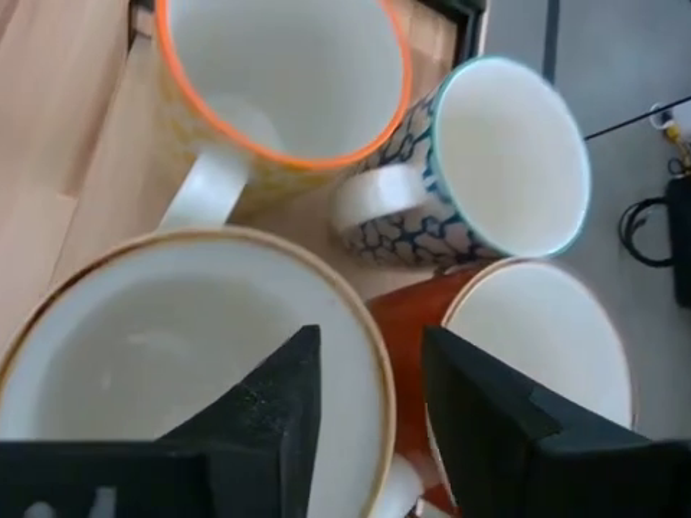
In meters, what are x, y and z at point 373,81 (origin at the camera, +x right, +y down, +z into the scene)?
(0.010, -0.064, 0.171)

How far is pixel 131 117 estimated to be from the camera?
223 mm

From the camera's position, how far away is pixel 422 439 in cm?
13.6

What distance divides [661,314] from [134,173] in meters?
2.33

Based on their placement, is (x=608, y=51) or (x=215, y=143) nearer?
(x=215, y=143)

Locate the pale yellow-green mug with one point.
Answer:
(164, 389)

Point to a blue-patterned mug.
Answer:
[494,160]

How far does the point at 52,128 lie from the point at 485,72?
1.024ft

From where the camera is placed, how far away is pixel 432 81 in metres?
0.52

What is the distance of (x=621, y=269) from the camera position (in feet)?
6.38

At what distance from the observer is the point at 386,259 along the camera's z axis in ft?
0.75

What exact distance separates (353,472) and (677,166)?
106.22 inches

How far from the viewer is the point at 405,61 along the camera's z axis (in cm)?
16.8

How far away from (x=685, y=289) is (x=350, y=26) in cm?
237.1

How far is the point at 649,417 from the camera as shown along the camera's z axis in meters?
1.89

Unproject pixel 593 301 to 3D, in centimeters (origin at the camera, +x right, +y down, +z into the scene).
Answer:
(9.1, 1.6, 17.4)

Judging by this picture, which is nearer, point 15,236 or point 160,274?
point 160,274

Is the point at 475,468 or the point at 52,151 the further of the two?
the point at 52,151

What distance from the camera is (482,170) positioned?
0.18 m
